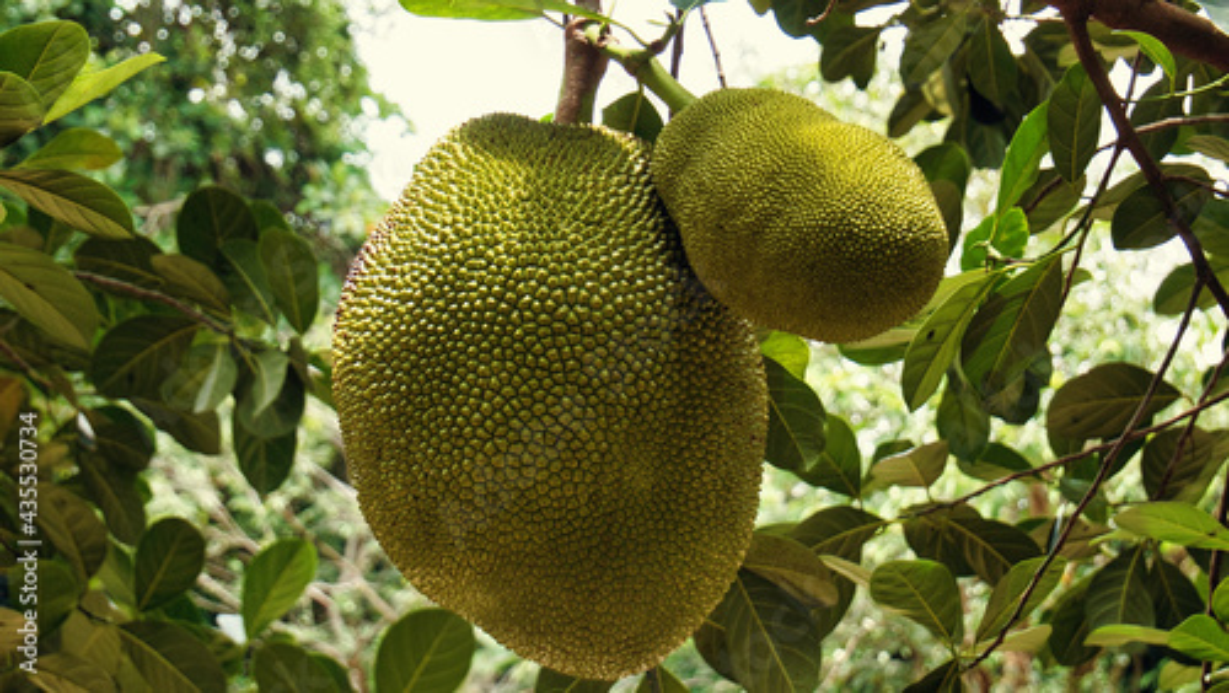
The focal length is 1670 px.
The fruit stem seen at x=645, y=67, length end to end?
0.10 metres
Estimate the jackfruit seen at x=551, y=399's real width, not how big it looks in the image.
0.28 metres
Tell me the distance from the camera to the fruit stem seen at x=645, y=67.
1.30 metres
